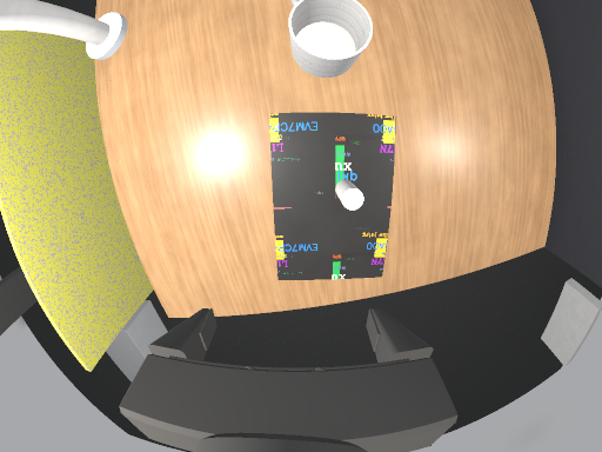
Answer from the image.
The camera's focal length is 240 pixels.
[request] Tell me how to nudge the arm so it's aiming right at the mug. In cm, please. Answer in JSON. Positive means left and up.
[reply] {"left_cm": -4.4, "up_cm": 26.3}
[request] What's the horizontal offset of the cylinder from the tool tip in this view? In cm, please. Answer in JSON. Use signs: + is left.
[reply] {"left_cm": -5.9}
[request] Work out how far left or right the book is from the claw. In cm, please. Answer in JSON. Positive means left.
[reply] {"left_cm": -2.4}
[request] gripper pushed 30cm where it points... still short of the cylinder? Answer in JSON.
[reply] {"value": false}
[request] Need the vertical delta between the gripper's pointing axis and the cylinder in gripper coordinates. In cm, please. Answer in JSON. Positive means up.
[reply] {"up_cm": 5.5}
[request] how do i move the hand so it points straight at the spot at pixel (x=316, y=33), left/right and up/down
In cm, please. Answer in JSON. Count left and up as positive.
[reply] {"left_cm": -2.8, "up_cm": 26.4}
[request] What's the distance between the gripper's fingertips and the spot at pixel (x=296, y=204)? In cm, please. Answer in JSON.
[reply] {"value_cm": 18.5}
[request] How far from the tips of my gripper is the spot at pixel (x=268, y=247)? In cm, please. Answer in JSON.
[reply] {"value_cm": 21.9}
